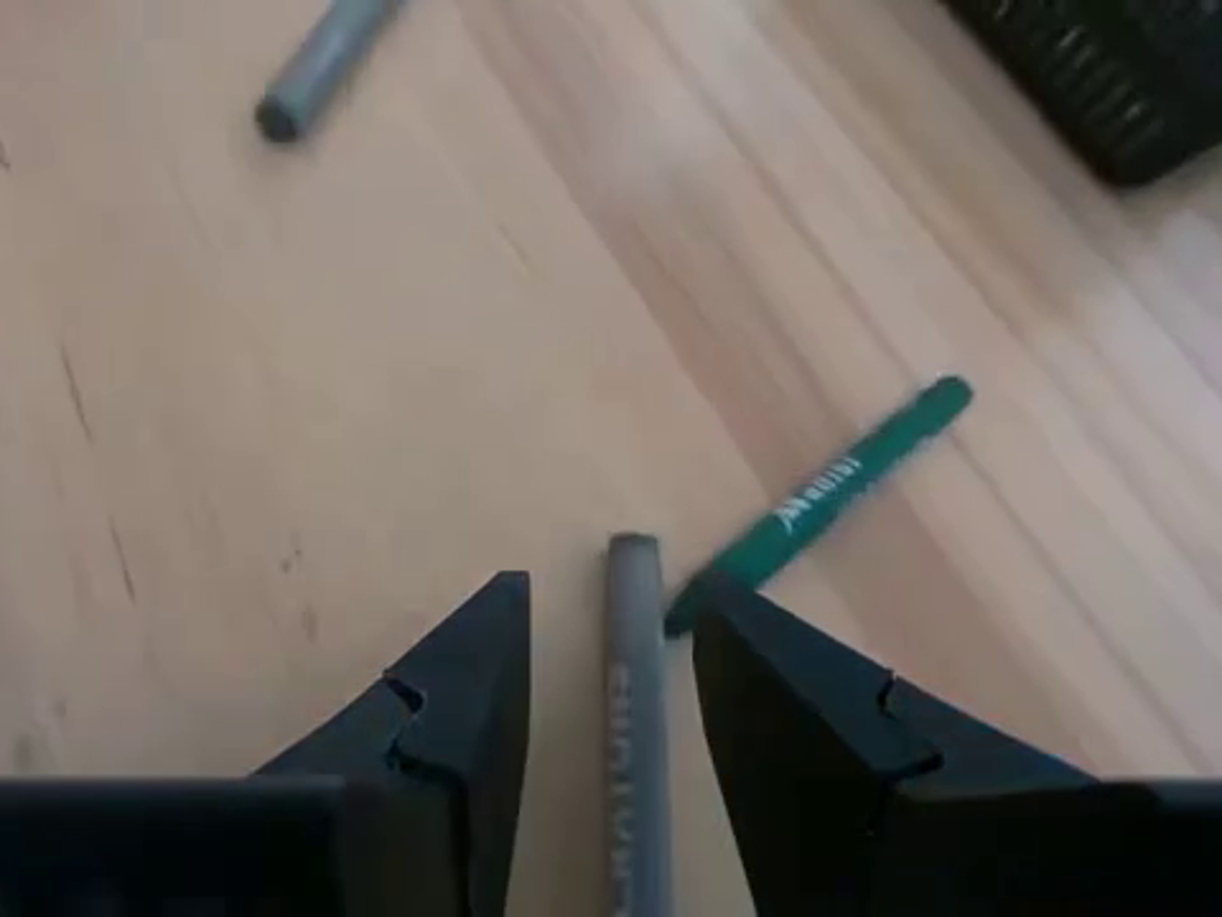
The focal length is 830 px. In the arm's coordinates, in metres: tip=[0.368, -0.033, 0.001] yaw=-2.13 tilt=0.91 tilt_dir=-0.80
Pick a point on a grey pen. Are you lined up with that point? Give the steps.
Grey pen: pixel (632, 668)
Where the gripper would land if it went straight down: (592, 634)
Gap right in the image ≈ 0.005 m
Gap up in the image ≈ -0.005 m
Image right, in the arm's axes = (cos(yaw), sin(yaw)) = (cos(-2.13), sin(-2.13)) = (-0.531, -0.848)
Image up, in the arm's axes = (-sin(yaw), cos(yaw)) = (0.848, -0.531)
Move = gap right × image right + gap up × image up = 0.005 × (-0.531, -0.848) + (-0.005) × (0.848, -0.531) = (-0.007, -0.002) m
New position = tip + move = (0.368, -0.033) + (-0.007, -0.002) = (0.361, -0.035) m
Distance to move = √((-0.007)² + (-0.002)²) = 0.007 m
Lined up (within 0.02 m)? 0.007 < 0.02, so yes
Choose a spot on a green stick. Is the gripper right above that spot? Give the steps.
Green stick: pixel (818, 497)
Where the gripper would land if it went straight down: (592, 634)
Gap right in the image ≈ 0.040 m
Gap up in the image ≈ 0.026 m
Image right, in the arm's axes = (cos(yaw), sin(yaw)) = (cos(-2.13), sin(-2.13)) = (-0.531, -0.848)
Image up, in the arm's axes = (-sin(yaw), cos(yaw)) = (0.848, -0.531)
Move = gap right × image right + gap up × image up = 0.040 × (-0.531, -0.848) + 0.026 × (0.848, -0.531) = (0.001, -0.048) m
New position = tip + move = (0.368, -0.033) + (0.001, -0.048) = (0.369, -0.081) m
Distance to move = √(0.001² + (-0.048)²) = 0.048 m
Lined up (within 0.02 m)? 0.048 ≥ 0.02, so no
